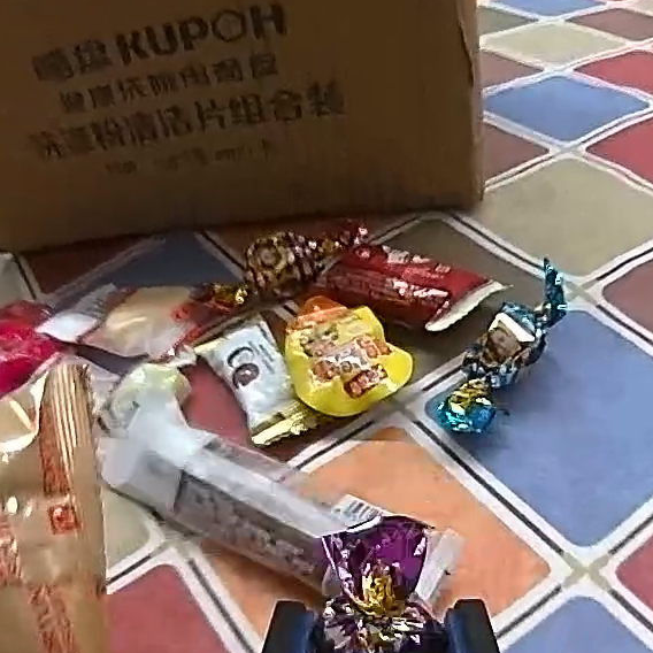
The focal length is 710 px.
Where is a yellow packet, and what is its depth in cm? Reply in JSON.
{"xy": [345, 367], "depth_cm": 20.0}
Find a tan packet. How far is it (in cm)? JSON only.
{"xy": [7, 590], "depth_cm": 12.1}
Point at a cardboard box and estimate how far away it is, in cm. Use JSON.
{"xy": [237, 35], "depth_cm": 21.4}
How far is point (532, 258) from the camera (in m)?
0.25
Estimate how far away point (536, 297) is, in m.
0.23
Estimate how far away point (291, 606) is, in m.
0.11
